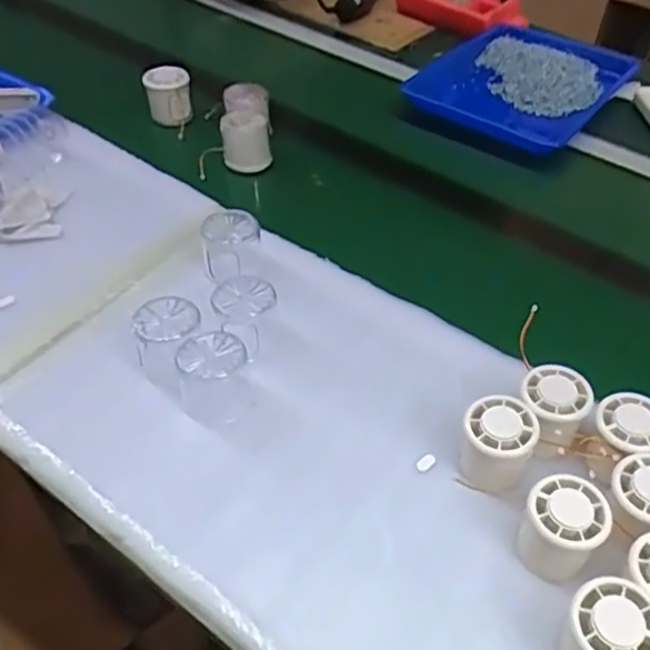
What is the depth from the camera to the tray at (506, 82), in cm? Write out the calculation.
Edge pixels: (401, 91), (638, 63)
True size across the view ≈ 36.0 cm
Size in the image = √((638 − 401)² + (91 − 63)²) = 239 px
Focal length ≈ 710 px
Depth = focal length × true size ÷ size in the image = 710 × 36.0 ÷ 239 = 106.9 cm
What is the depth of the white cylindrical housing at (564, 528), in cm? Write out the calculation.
Edge pixels: (560, 473), (560, 582)
True size across the view ≈ 7.7 cm
Size in the image = 582 − 473 = 109 px
Depth = focal length × true size ÷ size in the image = 710 × 7.7 ÷ 109 = 50.2 cm
